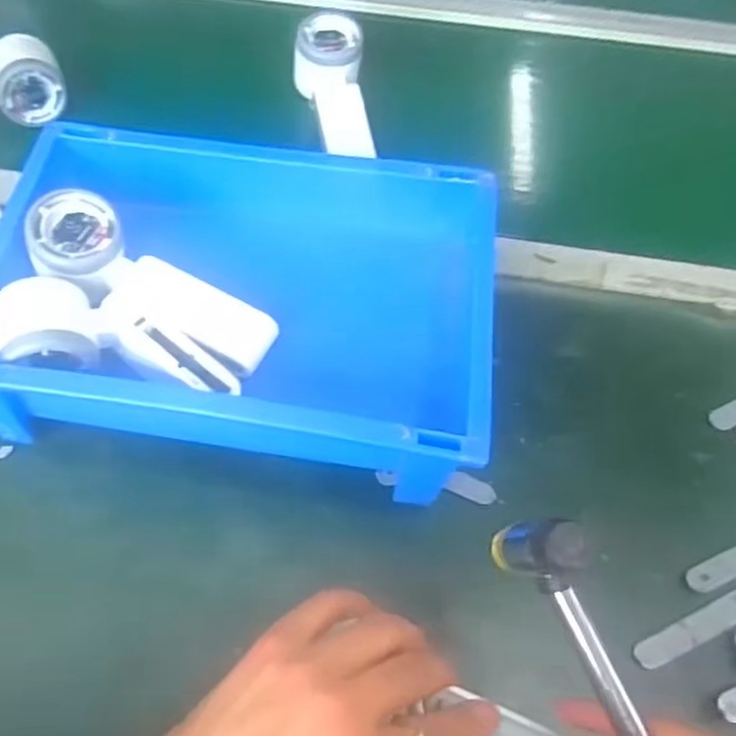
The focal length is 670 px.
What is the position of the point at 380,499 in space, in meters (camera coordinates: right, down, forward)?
(0.006, 0.084, 0.426)

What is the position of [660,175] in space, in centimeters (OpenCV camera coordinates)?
(43.3, -28.7, 110.8)

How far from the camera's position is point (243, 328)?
0.409 metres

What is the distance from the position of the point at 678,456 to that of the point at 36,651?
42.1 centimetres

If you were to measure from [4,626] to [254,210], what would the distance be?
1.024 ft

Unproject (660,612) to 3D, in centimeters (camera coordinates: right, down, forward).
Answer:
(16.6, 14.2, 40.2)

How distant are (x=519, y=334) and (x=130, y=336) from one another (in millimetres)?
268

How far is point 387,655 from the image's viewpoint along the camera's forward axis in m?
0.290

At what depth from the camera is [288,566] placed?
0.409 meters

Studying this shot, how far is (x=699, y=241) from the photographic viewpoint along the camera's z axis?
1.104 metres

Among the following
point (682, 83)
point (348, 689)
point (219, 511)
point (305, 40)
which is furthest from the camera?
point (682, 83)

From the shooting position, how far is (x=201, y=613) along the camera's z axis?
0.391 metres

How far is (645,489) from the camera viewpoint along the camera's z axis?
1.470ft

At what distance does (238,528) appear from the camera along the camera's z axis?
41.2 cm

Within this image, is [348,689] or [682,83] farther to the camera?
[682,83]

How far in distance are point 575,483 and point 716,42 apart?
1.847 feet

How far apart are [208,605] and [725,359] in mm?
391

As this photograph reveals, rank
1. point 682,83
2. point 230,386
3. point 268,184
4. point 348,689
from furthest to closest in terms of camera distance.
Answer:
point 682,83 > point 268,184 > point 230,386 > point 348,689

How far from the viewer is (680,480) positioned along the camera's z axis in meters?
0.452

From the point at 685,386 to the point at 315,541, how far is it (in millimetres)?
275

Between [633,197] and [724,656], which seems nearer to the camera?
[724,656]

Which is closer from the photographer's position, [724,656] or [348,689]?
[348,689]

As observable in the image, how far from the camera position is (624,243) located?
1.165m
